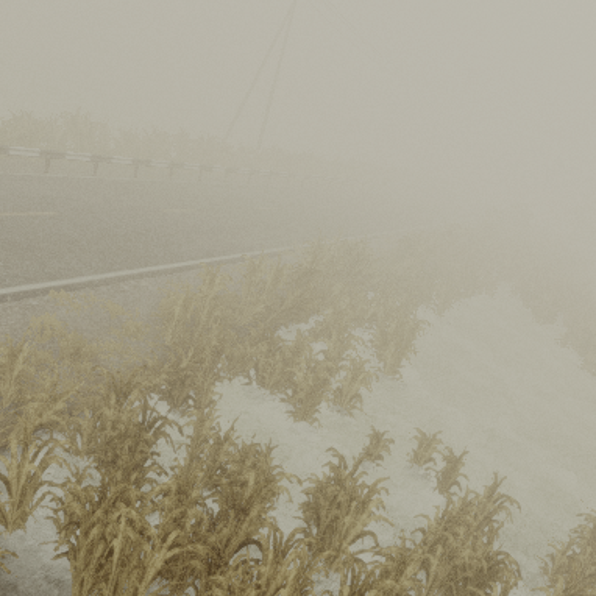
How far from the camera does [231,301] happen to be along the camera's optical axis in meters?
14.0

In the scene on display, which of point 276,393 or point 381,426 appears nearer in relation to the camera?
point 276,393

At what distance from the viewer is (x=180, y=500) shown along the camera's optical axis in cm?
666

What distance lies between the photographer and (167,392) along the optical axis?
10.0 m

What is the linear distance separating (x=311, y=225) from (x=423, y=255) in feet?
19.0

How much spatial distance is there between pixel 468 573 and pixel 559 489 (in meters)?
6.87

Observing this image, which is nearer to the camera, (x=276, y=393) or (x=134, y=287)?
(x=276, y=393)

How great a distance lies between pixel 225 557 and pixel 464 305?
68.7ft

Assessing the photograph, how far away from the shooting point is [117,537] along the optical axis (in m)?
5.99

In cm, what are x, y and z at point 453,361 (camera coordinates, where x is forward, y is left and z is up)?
(1783, -581, -237)

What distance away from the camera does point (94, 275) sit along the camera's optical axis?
13.4 m

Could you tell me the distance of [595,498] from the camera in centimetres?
1213

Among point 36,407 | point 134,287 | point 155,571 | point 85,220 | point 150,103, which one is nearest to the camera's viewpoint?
point 155,571

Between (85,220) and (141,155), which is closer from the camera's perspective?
(85,220)

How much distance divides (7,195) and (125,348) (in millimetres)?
8079

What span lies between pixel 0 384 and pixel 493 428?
1224 cm

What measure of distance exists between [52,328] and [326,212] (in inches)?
780

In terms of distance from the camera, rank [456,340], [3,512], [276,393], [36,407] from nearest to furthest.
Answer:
[3,512] < [36,407] < [276,393] < [456,340]

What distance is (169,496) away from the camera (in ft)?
20.8
